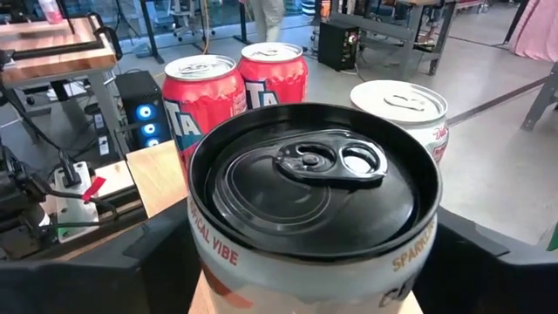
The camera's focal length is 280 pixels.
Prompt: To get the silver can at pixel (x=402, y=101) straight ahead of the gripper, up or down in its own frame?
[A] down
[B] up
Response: B

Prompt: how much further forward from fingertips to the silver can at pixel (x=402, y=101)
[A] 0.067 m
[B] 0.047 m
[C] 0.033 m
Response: A

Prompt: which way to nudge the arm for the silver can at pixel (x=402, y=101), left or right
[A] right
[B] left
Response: A

